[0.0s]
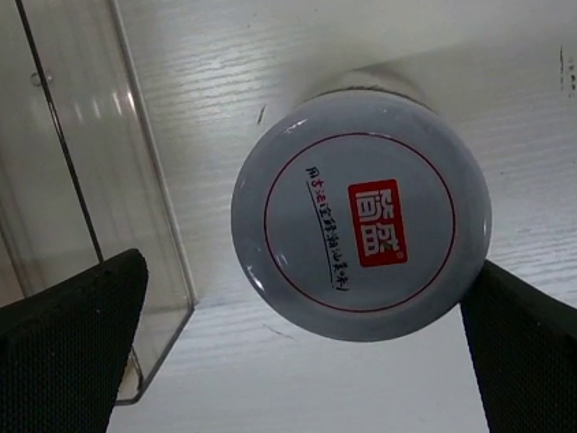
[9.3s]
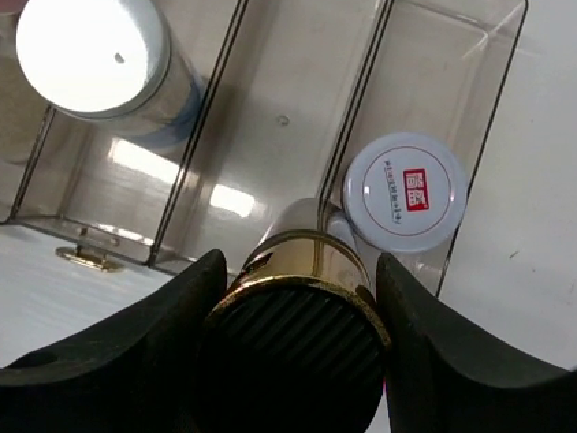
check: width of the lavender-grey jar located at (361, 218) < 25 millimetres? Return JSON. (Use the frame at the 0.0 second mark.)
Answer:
{"answer": false}
